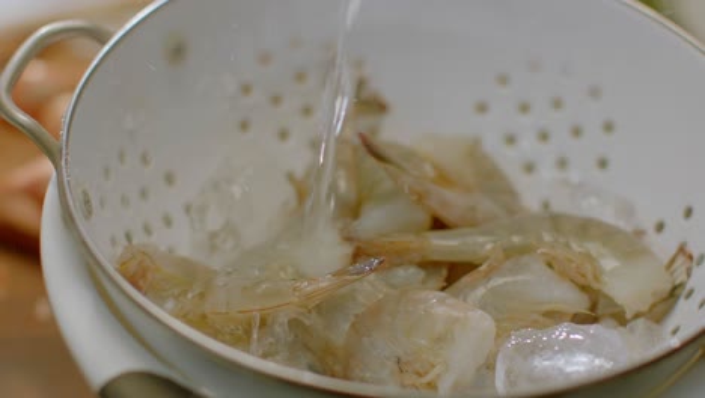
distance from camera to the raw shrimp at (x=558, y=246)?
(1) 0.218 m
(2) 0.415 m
(2)
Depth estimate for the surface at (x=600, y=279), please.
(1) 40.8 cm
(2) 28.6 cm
(1)
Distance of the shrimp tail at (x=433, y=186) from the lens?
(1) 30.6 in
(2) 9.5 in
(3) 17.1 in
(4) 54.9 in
(3)
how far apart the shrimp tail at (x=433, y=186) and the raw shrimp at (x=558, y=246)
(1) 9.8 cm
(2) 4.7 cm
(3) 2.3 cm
(2)
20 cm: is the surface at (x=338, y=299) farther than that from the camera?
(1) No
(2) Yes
(2)
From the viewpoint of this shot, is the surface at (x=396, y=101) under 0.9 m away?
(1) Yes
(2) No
(1)
